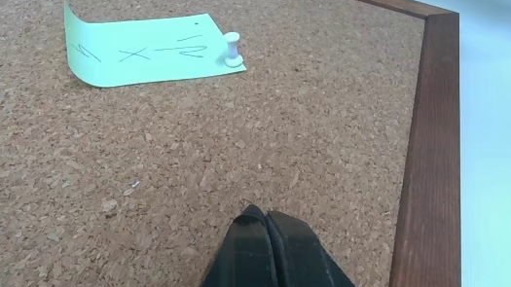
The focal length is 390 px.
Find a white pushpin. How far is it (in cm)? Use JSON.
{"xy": [234, 51], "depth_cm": 15.6}
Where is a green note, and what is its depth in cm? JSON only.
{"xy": [141, 47], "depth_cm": 16.2}
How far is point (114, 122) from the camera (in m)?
0.129
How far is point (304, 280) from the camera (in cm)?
6.9
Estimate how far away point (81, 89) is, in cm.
13.8
